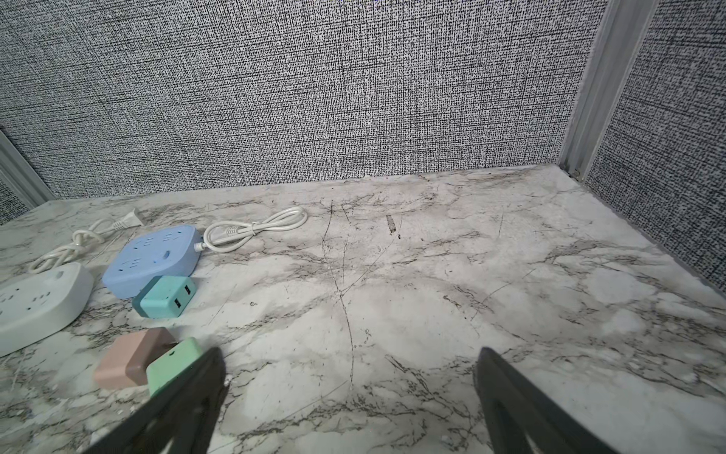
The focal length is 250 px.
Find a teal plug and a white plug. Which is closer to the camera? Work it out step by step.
Teal plug: at (162, 300), depth ≈ 27.4 cm
White plug: at (66, 286), depth ≈ 30.5 cm
Depths: 27.4 < 30.5
Answer: teal plug
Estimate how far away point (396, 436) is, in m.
0.178
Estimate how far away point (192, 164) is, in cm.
57.4
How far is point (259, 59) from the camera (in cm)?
45.6
